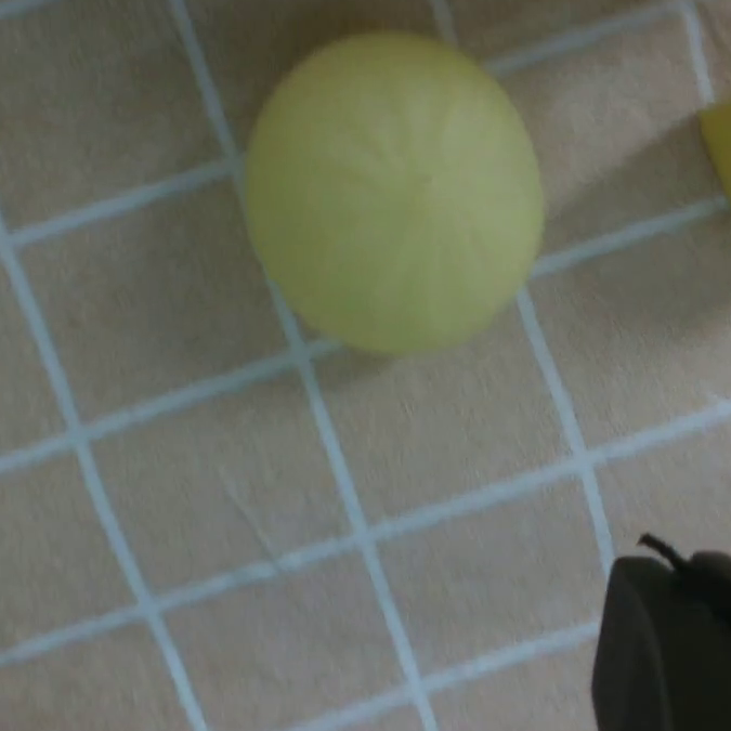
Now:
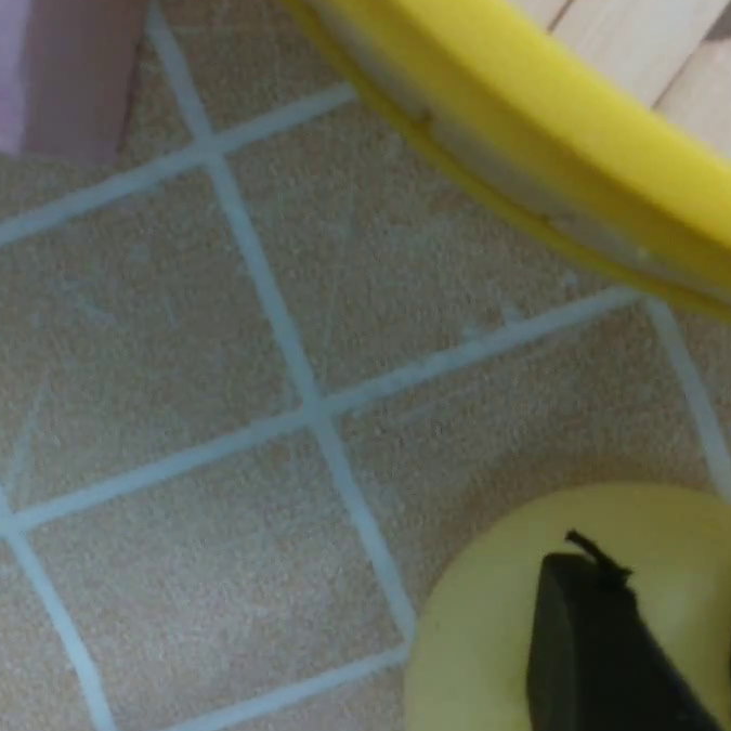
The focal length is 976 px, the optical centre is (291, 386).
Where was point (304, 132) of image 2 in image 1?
out of view
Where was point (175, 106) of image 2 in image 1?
out of view
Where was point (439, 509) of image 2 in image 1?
[248, 47]
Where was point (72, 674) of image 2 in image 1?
out of view
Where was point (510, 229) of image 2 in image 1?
out of view
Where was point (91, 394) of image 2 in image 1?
out of view
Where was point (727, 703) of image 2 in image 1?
on the gripper
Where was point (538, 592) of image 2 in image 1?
on the gripper
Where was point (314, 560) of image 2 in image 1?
[156, 86]
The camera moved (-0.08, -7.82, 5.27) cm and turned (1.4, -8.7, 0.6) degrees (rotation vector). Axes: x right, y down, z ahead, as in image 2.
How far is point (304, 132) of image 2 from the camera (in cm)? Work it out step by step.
Same point in image 1: out of view, so can't triangulate
Depth by eye ≈ 13.1 cm
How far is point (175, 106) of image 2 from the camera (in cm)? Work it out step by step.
Same point in image 1: out of view, so can't triangulate
Depth by eye ≈ 13.1 cm
